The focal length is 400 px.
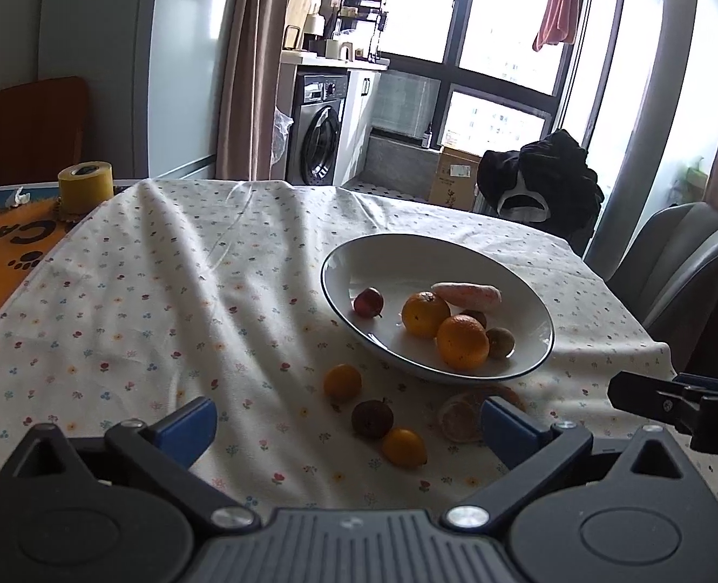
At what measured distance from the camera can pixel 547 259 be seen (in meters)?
0.531

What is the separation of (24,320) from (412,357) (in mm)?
329

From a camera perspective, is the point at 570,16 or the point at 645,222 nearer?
the point at 645,222

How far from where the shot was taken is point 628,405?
15.4 cm

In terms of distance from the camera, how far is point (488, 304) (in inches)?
12.71

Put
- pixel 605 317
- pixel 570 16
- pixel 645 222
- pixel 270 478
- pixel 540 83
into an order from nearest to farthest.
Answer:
pixel 270 478, pixel 605 317, pixel 645 222, pixel 570 16, pixel 540 83

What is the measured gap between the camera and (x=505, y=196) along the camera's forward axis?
1247mm

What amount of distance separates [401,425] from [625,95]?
1806mm

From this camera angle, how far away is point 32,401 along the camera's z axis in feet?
0.646

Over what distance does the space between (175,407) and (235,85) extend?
115.3 centimetres

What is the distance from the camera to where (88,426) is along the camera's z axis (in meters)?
0.199

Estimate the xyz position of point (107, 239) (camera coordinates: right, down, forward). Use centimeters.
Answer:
(-27.1, -5.9, 37.1)

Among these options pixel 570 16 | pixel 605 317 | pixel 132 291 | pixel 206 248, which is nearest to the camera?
pixel 132 291

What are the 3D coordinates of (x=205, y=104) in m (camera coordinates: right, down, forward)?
(-0.451, -0.560, 1.041)

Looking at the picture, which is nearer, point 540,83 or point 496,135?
point 540,83

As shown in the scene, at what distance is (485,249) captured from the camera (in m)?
0.518

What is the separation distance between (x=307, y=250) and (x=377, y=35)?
2.619m

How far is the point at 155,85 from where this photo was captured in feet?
2.635

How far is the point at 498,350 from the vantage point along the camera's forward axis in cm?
31.0

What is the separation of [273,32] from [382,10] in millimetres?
1668

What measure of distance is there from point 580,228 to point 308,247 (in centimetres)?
109.7

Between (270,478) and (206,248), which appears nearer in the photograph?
(270,478)

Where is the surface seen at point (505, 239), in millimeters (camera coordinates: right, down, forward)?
(215, -77, 562)
